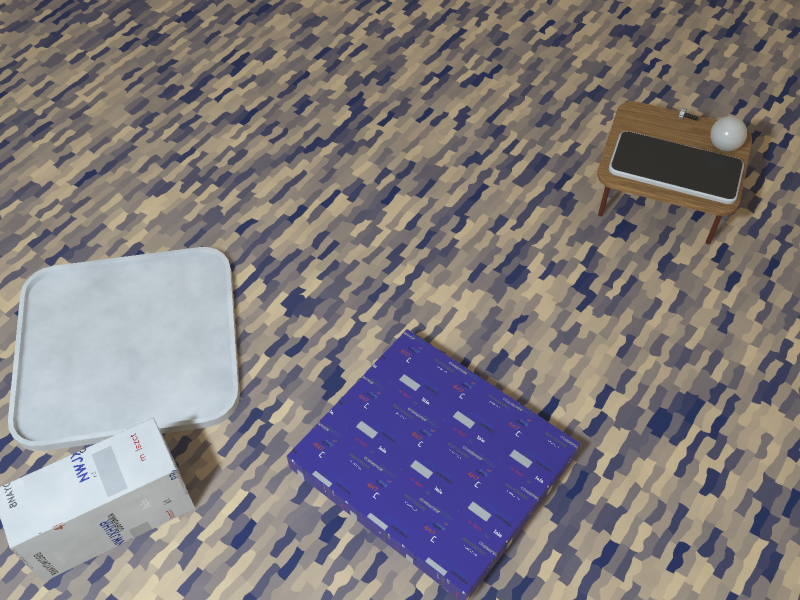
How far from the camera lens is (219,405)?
1.027 meters

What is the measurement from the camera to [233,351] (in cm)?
105.6

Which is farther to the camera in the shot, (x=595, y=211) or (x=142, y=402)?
(x=595, y=211)

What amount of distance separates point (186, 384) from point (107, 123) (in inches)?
17.97

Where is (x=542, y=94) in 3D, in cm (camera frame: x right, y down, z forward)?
(20.4, -29.4, 131.7)

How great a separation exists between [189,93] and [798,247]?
2.800ft

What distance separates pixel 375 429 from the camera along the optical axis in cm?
97.6

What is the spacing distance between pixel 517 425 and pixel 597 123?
510 mm

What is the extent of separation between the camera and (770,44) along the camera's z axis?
137.6cm

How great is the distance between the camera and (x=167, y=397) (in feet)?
3.390

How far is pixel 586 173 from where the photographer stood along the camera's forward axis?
1.228 meters

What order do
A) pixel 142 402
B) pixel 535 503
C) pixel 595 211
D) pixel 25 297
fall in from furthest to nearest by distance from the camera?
pixel 595 211
pixel 25 297
pixel 142 402
pixel 535 503

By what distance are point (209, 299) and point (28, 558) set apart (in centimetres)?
36.5

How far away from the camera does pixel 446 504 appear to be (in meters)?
0.926

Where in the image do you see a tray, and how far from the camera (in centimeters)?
[124,348], 107.1 centimeters

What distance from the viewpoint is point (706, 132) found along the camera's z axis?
3.824ft

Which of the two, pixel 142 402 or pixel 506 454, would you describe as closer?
pixel 506 454

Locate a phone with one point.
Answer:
(677, 167)

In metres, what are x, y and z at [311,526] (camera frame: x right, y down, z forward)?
(-0.091, 0.233, 0.948)
